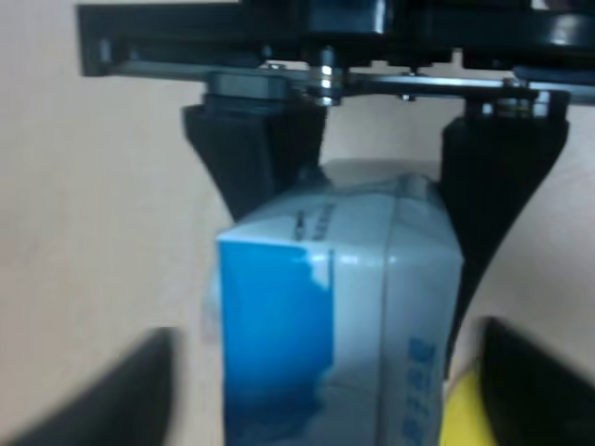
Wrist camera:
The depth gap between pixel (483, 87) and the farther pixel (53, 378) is 11.1 inches.
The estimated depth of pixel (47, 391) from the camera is 15.8 inches.
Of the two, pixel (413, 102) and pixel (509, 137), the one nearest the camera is pixel (509, 137).
